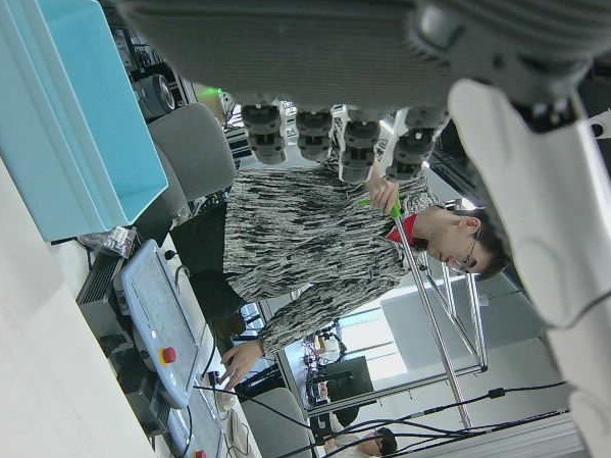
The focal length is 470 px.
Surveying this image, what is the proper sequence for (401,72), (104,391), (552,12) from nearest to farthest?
(552,12)
(401,72)
(104,391)

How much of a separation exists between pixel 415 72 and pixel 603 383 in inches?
2.60

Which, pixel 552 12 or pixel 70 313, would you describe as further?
pixel 70 313

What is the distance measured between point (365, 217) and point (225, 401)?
738 mm

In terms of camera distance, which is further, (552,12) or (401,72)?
(401,72)

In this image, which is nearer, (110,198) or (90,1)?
(110,198)

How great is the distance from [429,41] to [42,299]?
2.177 feet

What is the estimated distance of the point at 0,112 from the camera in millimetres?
593

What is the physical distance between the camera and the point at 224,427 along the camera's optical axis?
1.381 meters

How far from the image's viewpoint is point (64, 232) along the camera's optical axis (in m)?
0.648

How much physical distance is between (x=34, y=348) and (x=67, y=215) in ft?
0.569

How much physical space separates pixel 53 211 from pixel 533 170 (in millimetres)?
675

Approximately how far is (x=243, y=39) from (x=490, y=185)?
5.0 centimetres

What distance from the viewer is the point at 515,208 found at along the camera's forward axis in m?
0.081

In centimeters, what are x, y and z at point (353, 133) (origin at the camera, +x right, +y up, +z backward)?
(2.0, 3.9, -19.3)

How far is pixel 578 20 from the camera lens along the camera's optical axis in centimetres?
6.0

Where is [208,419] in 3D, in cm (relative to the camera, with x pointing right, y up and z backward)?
(-24.7, -48.8, -121.6)

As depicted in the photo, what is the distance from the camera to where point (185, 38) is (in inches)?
3.14

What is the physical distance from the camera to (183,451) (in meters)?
1.023

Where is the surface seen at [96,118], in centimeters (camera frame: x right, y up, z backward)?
(-35.7, 18.8, -80.8)

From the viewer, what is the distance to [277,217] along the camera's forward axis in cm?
156.7

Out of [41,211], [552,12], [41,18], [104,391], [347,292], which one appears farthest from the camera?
[347,292]

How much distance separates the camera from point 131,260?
89.9 cm
